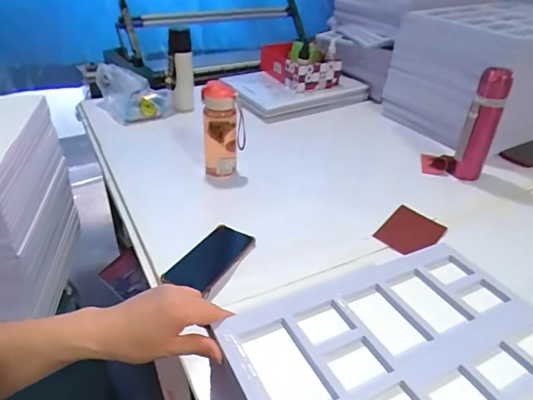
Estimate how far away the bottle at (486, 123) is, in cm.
89.9
